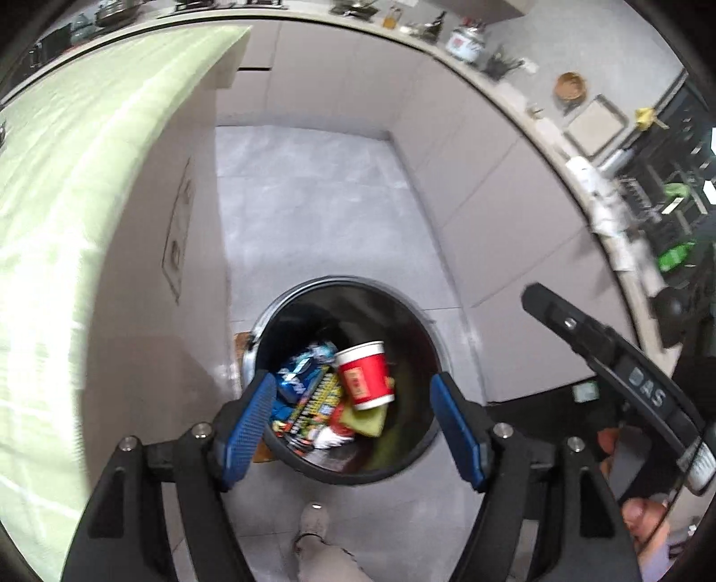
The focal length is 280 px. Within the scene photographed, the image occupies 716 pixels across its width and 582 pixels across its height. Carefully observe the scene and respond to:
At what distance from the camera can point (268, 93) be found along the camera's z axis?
125.0 cm

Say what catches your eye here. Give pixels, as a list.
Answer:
- bin (344, 381)

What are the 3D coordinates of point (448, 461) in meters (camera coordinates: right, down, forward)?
(0.423, 0.663, 0.959)

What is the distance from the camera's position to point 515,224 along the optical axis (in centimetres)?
88.6

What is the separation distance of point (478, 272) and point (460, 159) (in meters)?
0.561

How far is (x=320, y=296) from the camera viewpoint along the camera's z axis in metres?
0.365

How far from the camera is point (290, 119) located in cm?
147.6

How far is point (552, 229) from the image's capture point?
0.728m

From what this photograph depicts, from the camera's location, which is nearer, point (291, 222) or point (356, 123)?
point (291, 222)

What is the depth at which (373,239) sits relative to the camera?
51.54 inches

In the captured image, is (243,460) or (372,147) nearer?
(243,460)

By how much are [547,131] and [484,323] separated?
1.047 m

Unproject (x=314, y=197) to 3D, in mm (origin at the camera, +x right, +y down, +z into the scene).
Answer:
(-170, -547, 1319)

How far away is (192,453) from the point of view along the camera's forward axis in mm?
61

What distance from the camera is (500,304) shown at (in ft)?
3.330

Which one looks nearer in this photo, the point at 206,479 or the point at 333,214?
the point at 206,479

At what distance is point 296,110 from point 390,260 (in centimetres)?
117.6

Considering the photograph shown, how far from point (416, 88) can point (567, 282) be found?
4.714ft
